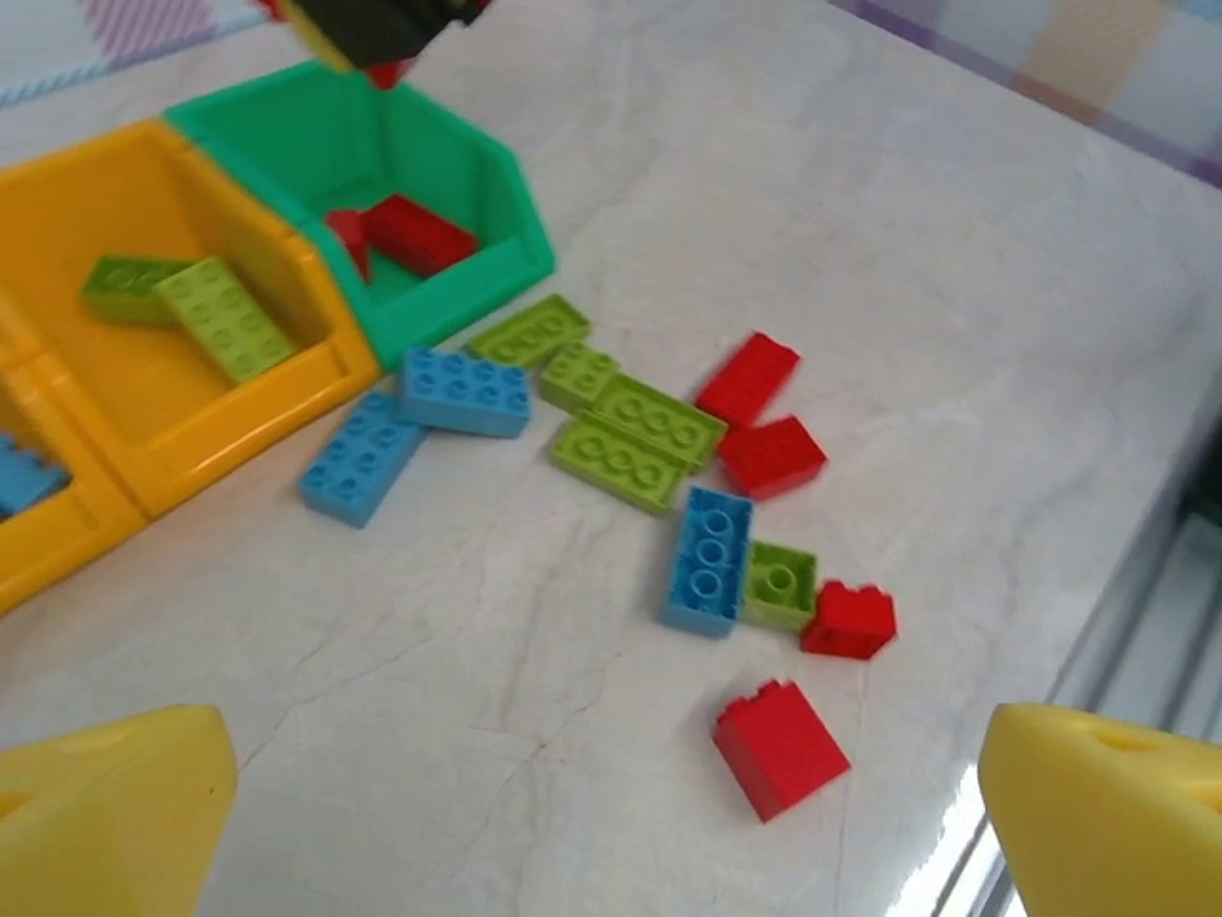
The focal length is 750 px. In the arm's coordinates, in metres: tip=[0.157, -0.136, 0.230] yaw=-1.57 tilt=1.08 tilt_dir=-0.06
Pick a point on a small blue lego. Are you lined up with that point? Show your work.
Small blue lego: pixel (715, 533)
Spot straight below the gripper: (542, 912)
Gap right in the image ~ 0.072 m
Gap up in the image ~ 0.147 m
Image right, in the arm's axes = (cos(yaw), sin(yaw)) = (cos(-1.57), sin(-1.57)) = (0.001, -1.000)
Image up, in the arm's axes = (-sin(yaw), cos(yaw)) = (1.000, 0.001)
Move = gap right * image right + gap up * image up = 0.072 * (0.001, -1.000) + 0.147 * (1.000, 0.001) = (0.147, -0.072) m
Target = tip + move = (0.157, -0.136) + (0.147, -0.072) = (0.304, -0.208) m
Length of the move = sqrt(0.147**2 + (-0.072)**2) = 0.164 m
Lined up (within 0.02 m)? 0.164 >= 0.02, so no
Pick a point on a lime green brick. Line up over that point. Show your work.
Lime green brick: pixel (210, 300)
Spot straight below the gripper: (542, 912)
Gap right in the image ~ -0.176 m
Gap up in the image ~ 0.258 m
Image right, in the arm's axes = (cos(yaw), sin(yaw)) = (cos(-1.57), sin(-1.57)) = (0.001, -1.000)
Image up, in the arm's axes = (-sin(yaw), cos(yaw)) = (1.000, 0.001)
Move = gap right * image right + gap up * image up = -0.176 * (0.001, -1.000) + 0.258 * (1.000, 0.001) = (0.258, 0.176) m
Target = tip + move = (0.157, -0.136) + (0.258, 0.176) = (0.415, 0.040) m
Length of the move = sqrt(0.258**2 + 0.176**2) = 0.312 m
Lined up before the move (within 0.02 m)? 0.312 >= 0.02, so no
